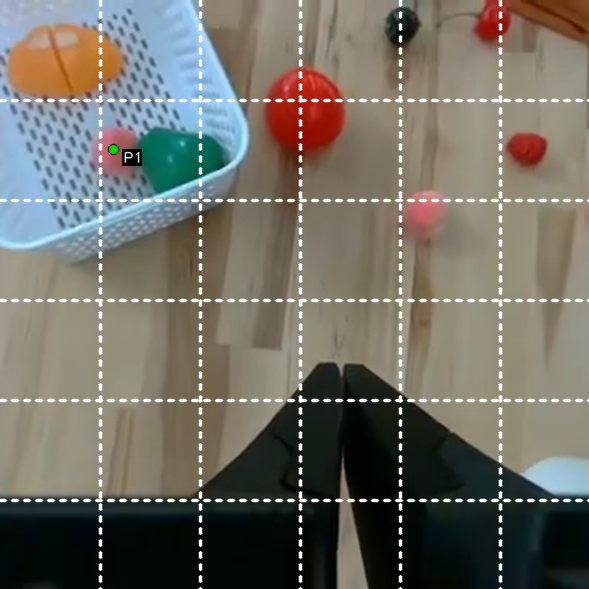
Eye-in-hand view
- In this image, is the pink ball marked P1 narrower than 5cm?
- Yes
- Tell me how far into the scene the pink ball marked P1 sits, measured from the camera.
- 33.7cm, roughly.
